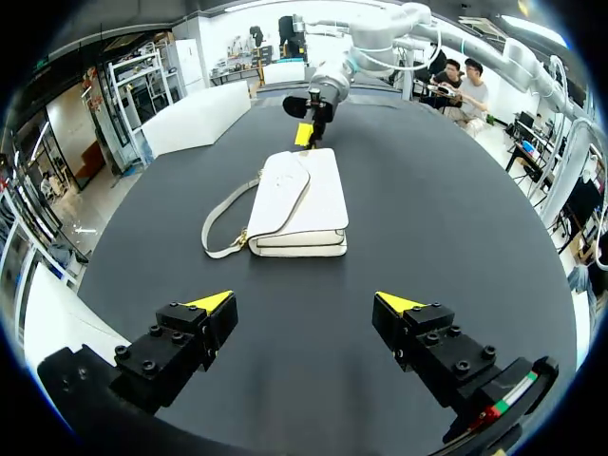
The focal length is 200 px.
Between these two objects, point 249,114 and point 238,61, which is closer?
point 249,114

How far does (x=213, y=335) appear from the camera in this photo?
2.87 inches

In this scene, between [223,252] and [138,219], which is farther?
[138,219]

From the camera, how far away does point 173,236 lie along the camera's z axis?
0.334m

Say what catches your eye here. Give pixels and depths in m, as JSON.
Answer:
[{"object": "bag", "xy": [299, 205], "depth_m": 0.280}]

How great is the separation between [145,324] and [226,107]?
0.707 metres

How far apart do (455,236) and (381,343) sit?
239 millimetres

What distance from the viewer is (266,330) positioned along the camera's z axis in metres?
0.224

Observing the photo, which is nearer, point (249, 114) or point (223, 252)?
point (223, 252)

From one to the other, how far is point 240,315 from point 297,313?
75 mm

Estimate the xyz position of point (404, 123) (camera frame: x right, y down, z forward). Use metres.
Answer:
(0.380, -0.388, 0.621)

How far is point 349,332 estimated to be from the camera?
8.53 inches

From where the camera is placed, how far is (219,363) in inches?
7.59

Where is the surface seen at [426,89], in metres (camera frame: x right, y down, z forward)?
(1.287, -1.439, 1.451)

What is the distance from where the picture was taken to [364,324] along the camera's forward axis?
221 mm

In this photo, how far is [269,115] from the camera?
2.376 ft

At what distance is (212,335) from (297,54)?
5.276 metres

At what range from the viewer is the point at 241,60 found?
3.815 meters
